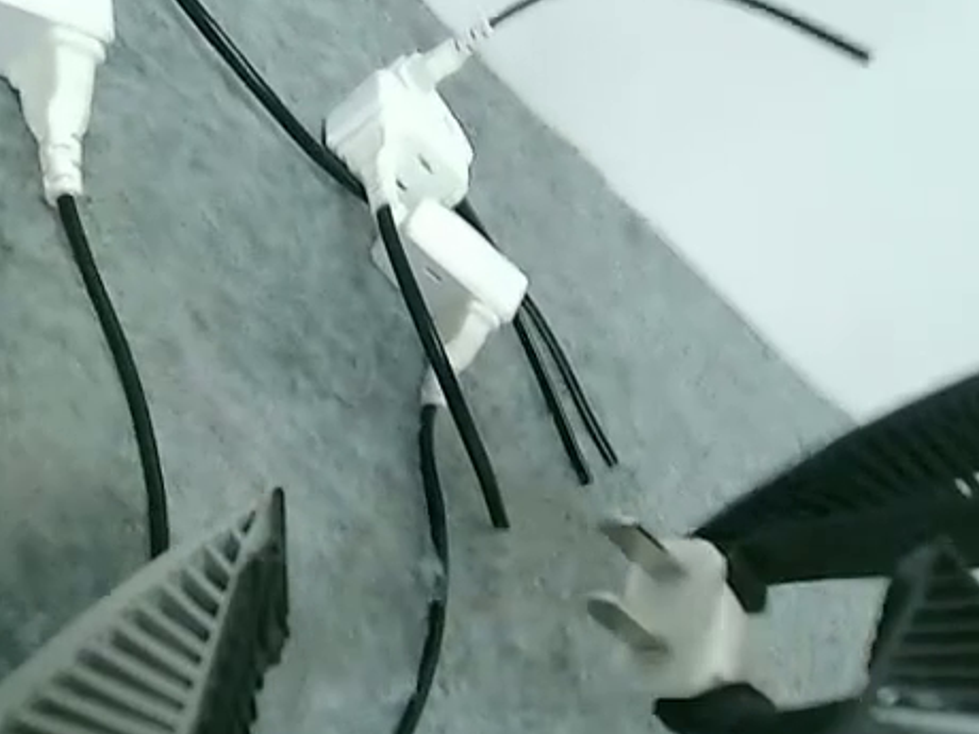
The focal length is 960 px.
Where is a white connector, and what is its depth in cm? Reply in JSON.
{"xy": [677, 618], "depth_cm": 14.7}
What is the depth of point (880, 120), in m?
0.504
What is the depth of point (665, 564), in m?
0.153
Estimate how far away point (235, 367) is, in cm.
25.6
